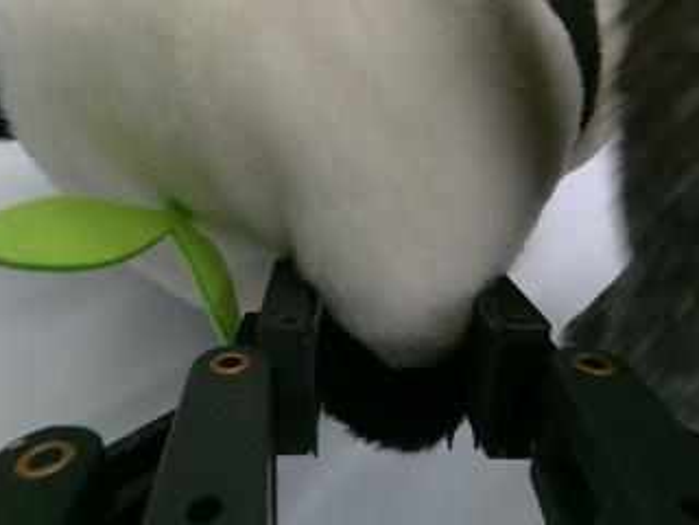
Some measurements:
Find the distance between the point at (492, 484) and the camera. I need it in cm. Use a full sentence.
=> From where the picture was taken, the point at (492, 484) is about 19.2 cm away.
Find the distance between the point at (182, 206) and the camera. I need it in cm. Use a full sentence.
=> From where the picture was taken, the point at (182, 206) is about 10.1 cm away.
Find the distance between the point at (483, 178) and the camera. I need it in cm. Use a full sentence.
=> From where the picture was taken, the point at (483, 178) is about 7.8 cm away.
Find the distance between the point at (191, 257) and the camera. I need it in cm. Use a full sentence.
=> From where the picture was taken, the point at (191, 257) is about 9.7 cm away.
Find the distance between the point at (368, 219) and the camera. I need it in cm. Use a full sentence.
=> From where the picture was taken, the point at (368, 219) is about 8.0 cm away.
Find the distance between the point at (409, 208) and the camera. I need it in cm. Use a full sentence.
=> From where the picture was taken, the point at (409, 208) is about 7.9 cm away.
